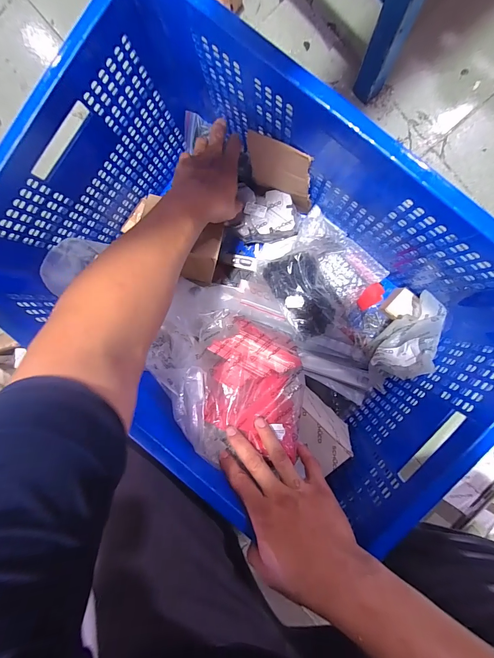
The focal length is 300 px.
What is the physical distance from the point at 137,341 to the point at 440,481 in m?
0.337

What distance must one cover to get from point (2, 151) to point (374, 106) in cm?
62.0

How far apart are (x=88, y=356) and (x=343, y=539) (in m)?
0.287

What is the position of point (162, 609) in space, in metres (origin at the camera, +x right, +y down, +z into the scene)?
(-0.092, 0.304, 0.327)

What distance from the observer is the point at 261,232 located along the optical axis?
533 mm

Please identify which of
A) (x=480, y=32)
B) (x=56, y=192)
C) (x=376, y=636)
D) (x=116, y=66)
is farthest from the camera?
(x=480, y=32)

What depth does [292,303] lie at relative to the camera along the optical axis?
1.671ft

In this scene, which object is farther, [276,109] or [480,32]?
[480,32]

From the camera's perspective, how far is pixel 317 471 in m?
0.347

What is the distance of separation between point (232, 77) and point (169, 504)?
0.524 meters

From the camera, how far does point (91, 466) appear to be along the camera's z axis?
0.625ft

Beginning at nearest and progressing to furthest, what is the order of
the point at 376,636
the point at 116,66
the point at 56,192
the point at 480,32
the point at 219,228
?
the point at 376,636
the point at 116,66
the point at 56,192
the point at 219,228
the point at 480,32

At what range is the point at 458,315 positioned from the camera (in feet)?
1.649

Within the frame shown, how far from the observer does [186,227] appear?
1.187 ft

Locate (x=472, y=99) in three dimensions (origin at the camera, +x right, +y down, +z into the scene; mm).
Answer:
(428, -436, 573)

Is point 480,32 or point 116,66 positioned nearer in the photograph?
point 116,66

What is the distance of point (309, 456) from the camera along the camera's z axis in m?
0.361

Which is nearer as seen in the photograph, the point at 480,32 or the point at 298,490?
the point at 298,490

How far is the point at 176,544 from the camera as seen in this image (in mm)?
357

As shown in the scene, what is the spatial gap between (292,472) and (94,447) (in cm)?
22.5

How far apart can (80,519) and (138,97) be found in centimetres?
49.7

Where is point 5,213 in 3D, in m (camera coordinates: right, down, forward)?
(-0.295, -0.141, 0.369)

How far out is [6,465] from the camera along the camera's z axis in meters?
0.172
